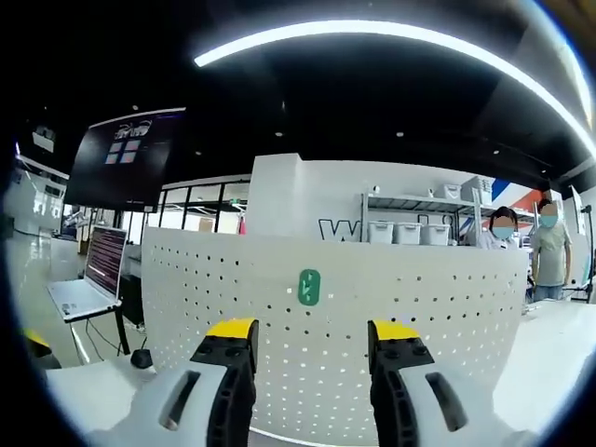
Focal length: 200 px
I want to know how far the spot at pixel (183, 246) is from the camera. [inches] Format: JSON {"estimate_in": 10.8}
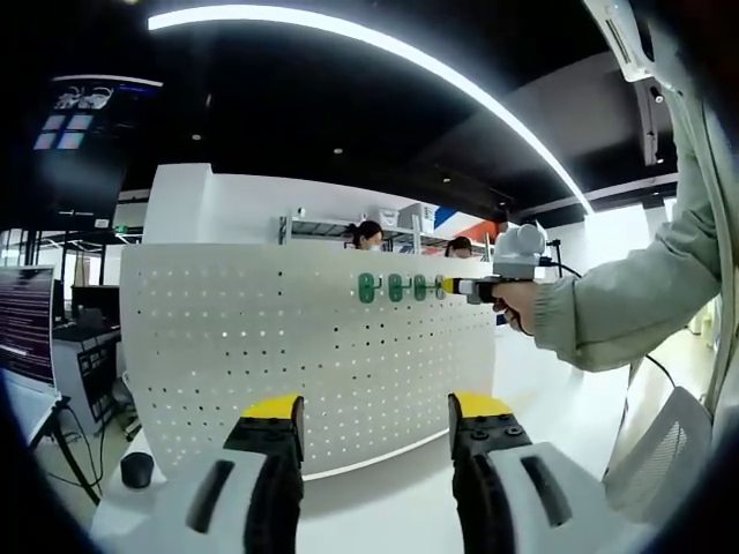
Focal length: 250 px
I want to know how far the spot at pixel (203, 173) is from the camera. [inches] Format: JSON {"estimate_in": 79.9}
